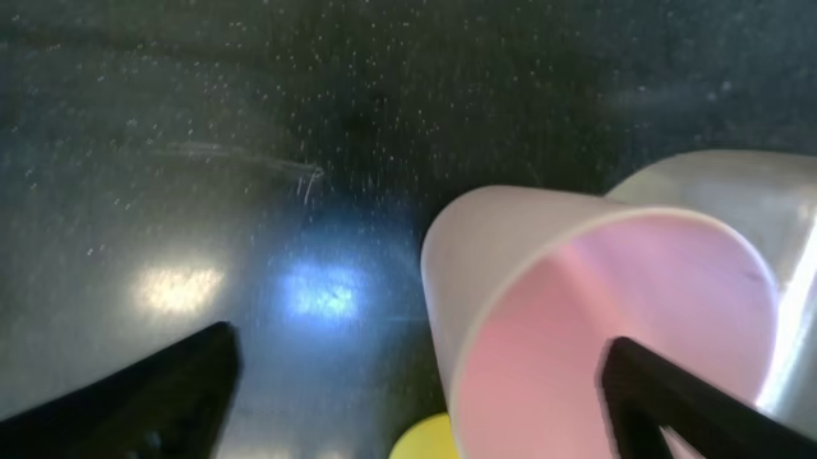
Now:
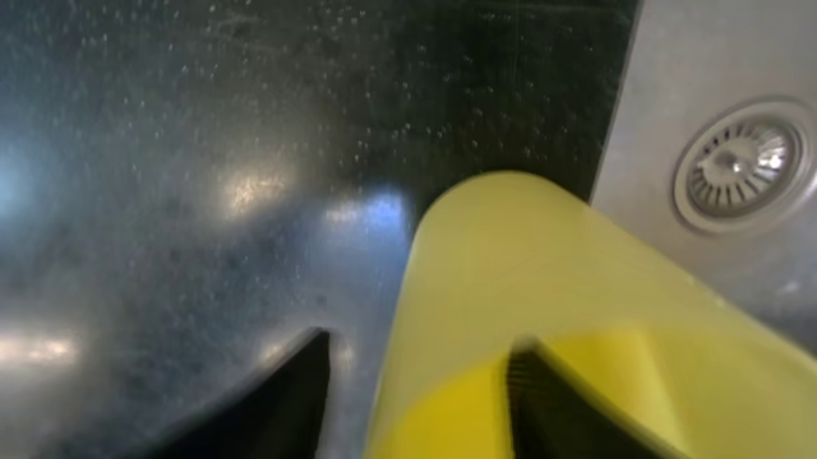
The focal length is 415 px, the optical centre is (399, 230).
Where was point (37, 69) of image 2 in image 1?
[107, 364]
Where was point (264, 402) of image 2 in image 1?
on the gripper
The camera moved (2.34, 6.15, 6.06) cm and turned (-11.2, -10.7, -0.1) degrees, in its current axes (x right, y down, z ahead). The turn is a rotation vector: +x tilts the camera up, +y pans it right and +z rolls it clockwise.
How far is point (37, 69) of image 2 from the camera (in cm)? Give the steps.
Match in image 1: (107, 364)
Lens distortion: small
With the camera's turn undone = (107, 364) rotated by (11.2, 10.7, 0.1) degrees = (219, 269)
Shift in y = 269 - 69 = 200 px
Pixels from centre = 269 - 230 = 39 px
Depth = (focal length * move down - pixels from centre * move ahead) / shift = (415 * 6.15 - 39 * 6.06) / 200 = (2552.25 - 236.34) / 200 = 2315.91 / 200 = 11.6 cm
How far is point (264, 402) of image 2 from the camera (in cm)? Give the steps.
Match in image 1: it moves with the camera, so can't triangulate
Depth ~ 6.6 cm
